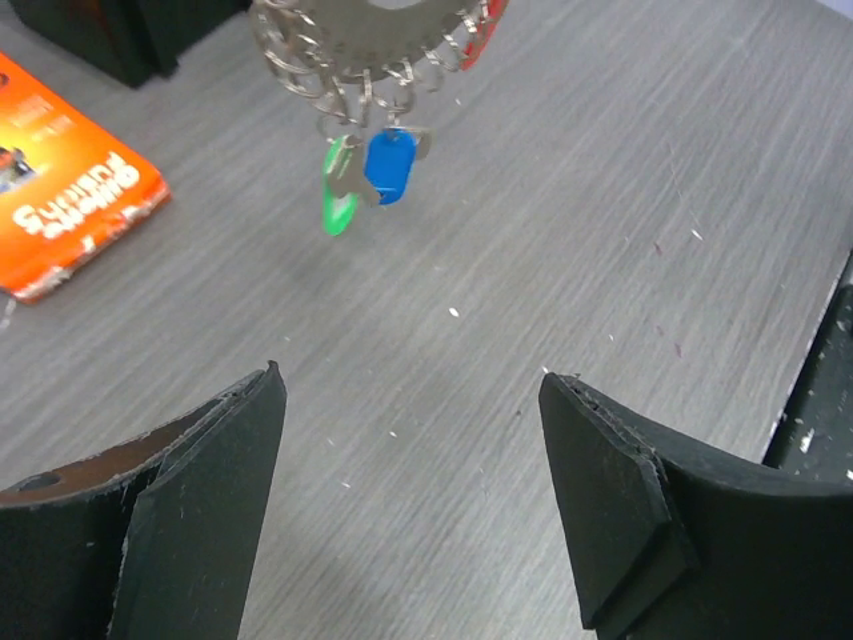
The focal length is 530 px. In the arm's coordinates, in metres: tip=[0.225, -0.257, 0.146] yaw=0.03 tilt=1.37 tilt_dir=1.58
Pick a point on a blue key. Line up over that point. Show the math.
Blue key: pixel (392, 150)
Going straight down, the gripper lands at: (392, 480)
Offset right in the image ≈ -0.007 m
Offset up in the image ≈ 0.125 m
Image right, in the arm's axes = (cos(yaw), sin(yaw)) = (cos(0.03), sin(0.03)) = (1.000, 0.030)
Image up, in the arm's axes = (-sin(yaw), cos(yaw)) = (-0.030, 1.000)
Move = offset right × image right + offset up × image up = -0.007 × (1.000, 0.030) + 0.125 × (-0.030, 1.000) = (-0.011, 0.125) m
Goal = tip + move = (0.225, -0.257) + (-0.011, 0.125) = (0.214, -0.132) m
Length of the move = √((-0.011)² + 0.125²) = 0.125 m
Lined up to begin with (within 0.02 m)? 0.125 ≥ 0.02, so no
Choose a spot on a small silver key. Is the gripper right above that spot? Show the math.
Small silver key: pixel (344, 179)
Going straight down, the gripper lands at: (392, 480)
Offset right in the image ≈ -0.028 m
Offset up in the image ≈ 0.107 m
Image right, in the arm's axes = (cos(yaw), sin(yaw)) = (cos(0.03), sin(0.03)) = (1.000, 0.030)
Image up, in the arm's axes = (-sin(yaw), cos(yaw)) = (-0.030, 1.000)
Move = offset right × image right + offset up × image up = -0.028 × (1.000, 0.030) + 0.107 × (-0.030, 1.000) = (-0.031, 0.106) m
Goal = tip + move = (0.225, -0.257) + (-0.031, 0.106) = (0.194, -0.151) m
Length of the move = √((-0.031)² + 0.106²) = 0.110 m
Lined up (within 0.02 m)? 0.110 ≥ 0.02, so no
